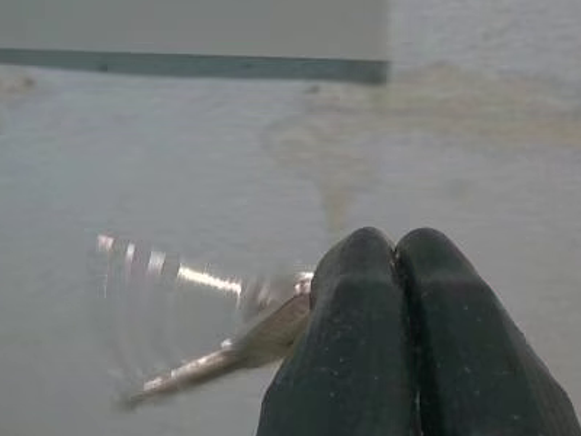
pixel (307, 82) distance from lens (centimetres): 25.2
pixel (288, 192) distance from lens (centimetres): 28.7
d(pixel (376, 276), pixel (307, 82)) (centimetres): 18.8
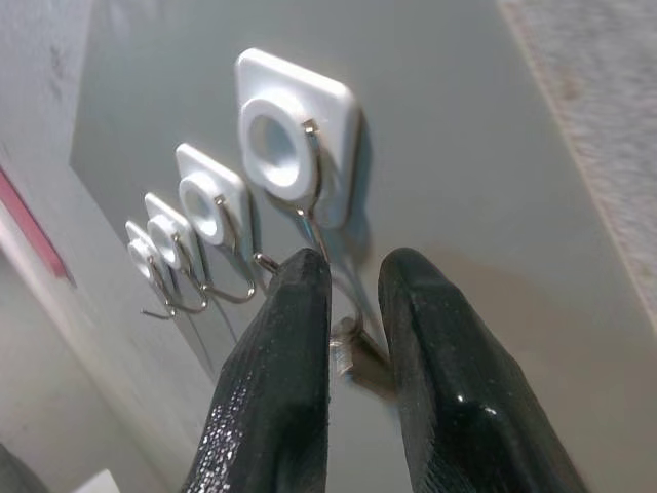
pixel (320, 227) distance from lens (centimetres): 11.9
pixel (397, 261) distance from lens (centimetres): 9.5
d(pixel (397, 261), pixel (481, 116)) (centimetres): 3.6
